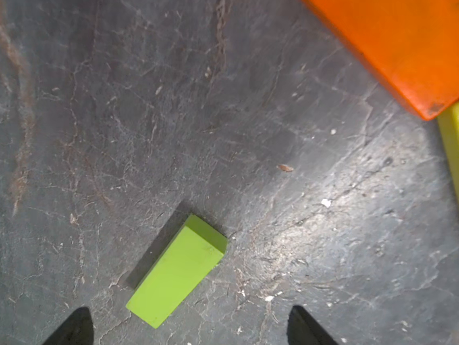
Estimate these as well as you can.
Am I, at my fingertips, closer than 80 mm to the green block near (x=194, y=252)? Answer in JSON. -> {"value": true}
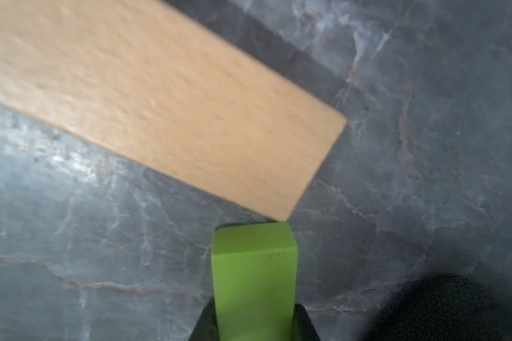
Am I, at my fingertips, closer than 20 mm to the green block near (x=255, y=253)? Answer in JSON. -> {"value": false}
